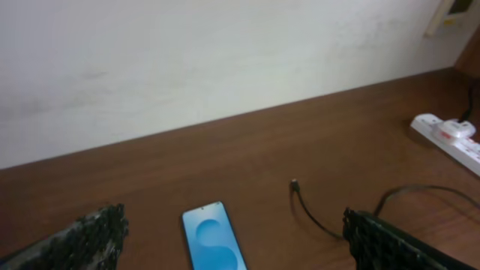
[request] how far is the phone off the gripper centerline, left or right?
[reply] 1.5in left
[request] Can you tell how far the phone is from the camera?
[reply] ~14.6in
